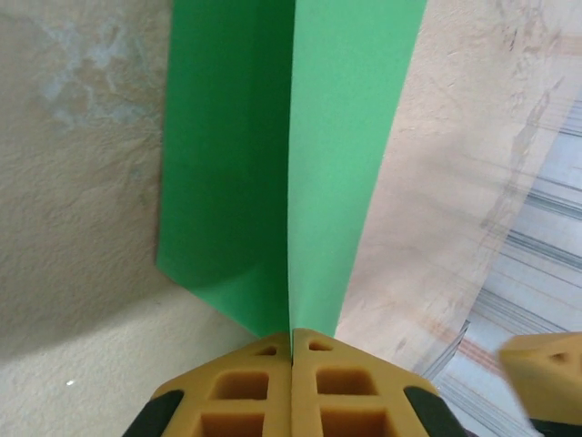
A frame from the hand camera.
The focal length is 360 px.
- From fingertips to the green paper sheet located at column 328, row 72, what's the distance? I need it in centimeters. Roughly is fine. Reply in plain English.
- Looks like 8 cm.
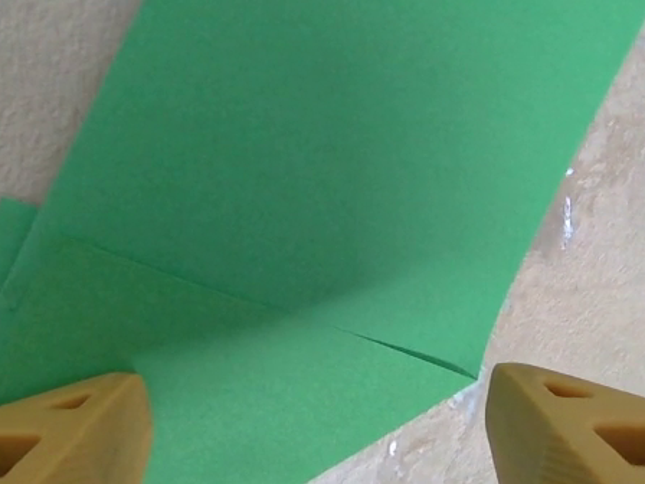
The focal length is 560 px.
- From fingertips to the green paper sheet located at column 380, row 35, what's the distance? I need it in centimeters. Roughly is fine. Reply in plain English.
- Looks like 6 cm.
